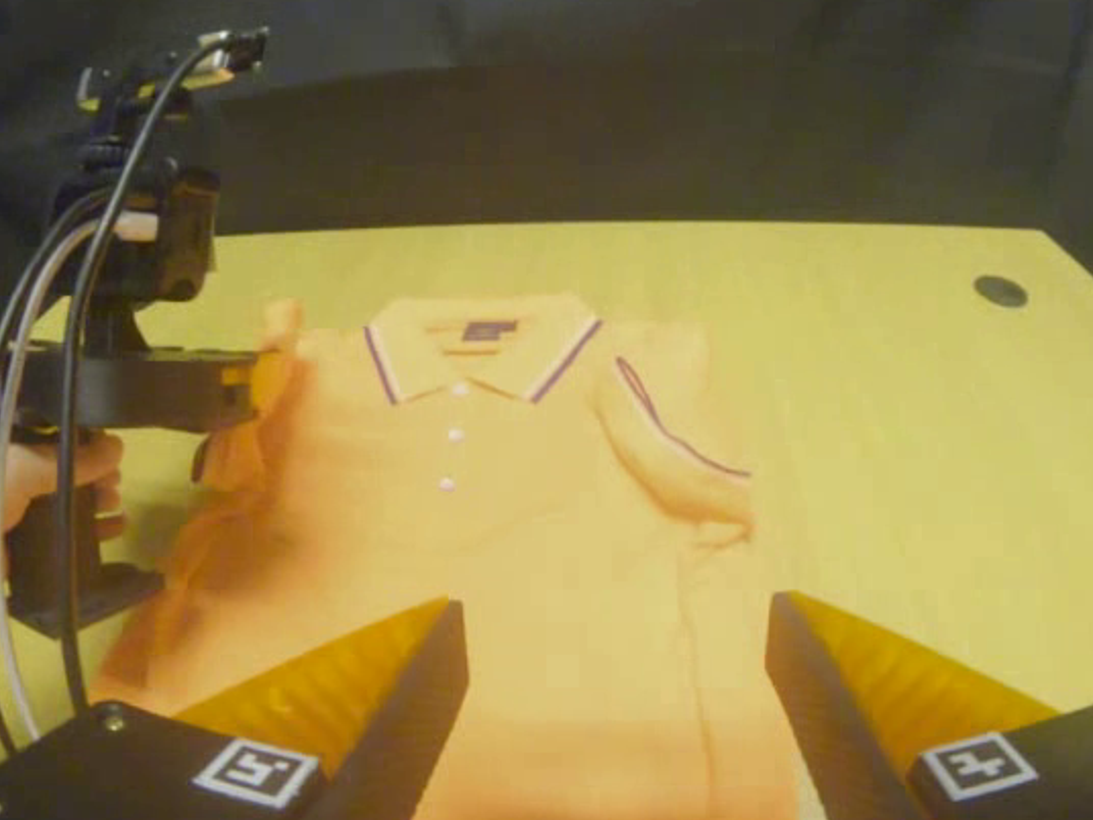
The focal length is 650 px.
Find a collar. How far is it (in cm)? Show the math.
Pixel: (417, 370)
Endpoints: (372, 353), (580, 347)
Size in the image = √((580 − 372)² + (353 − 347)²) = 208 px
Real size ≈ 14.8 cm
Depth = focal length × real size ÷ size in the image = 650 × 14.8 ÷ 208 = 46.2 cm
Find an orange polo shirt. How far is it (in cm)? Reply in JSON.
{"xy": [480, 462], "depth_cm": 35.8}
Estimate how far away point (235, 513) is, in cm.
30.8
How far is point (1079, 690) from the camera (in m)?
0.21
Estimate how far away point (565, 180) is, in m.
0.62
